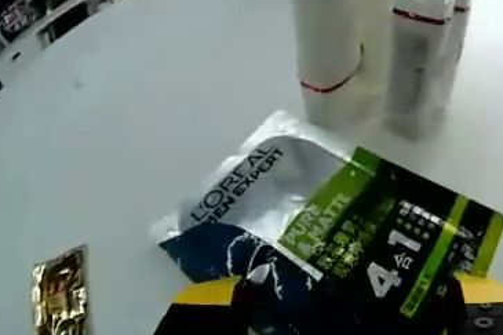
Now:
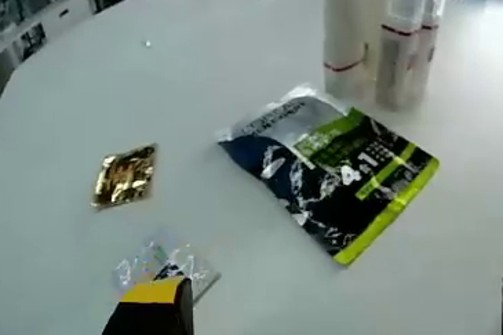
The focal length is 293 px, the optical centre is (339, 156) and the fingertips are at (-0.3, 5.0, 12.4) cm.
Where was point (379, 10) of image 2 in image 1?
out of view
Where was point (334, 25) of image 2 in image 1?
[310, 18]
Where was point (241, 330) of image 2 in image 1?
out of view
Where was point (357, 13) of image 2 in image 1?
out of view
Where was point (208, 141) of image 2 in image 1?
[148, 242]
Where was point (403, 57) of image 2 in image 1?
[433, 59]
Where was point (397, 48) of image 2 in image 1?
[424, 46]
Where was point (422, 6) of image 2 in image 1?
out of view
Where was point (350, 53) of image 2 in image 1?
[341, 59]
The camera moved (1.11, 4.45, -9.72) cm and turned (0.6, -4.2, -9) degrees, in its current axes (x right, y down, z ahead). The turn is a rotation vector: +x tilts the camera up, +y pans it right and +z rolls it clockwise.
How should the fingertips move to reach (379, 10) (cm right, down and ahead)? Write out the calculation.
In image 1: out of view, so can't triangulate
Estimated depth ≈ 24.0 cm
Right of the camera ≈ 3.7 cm
Down from the camera ≈ -13.2 cm
Offset = (right, down, depth) - fingertips = (3.7, -13.2, 24.0) - (-0.3, 5.0, 12.4) = (4.0, -18.2, 11.6) cm
Between the fingers? no
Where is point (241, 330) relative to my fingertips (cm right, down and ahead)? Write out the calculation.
In image 1: out of view, so can't triangulate
Estimated depth ≈ 14.1 cm
Right of the camera ≈ -5.7 cm
Down from the camera ≈ 10.1 cm
Offset = (right, down, depth) - fingertips = (-5.7, 10.1, 14.1) - (-0.3, 5.0, 12.4) = (-5.4, 5.1, 1.7) cm
Between the fingers? no
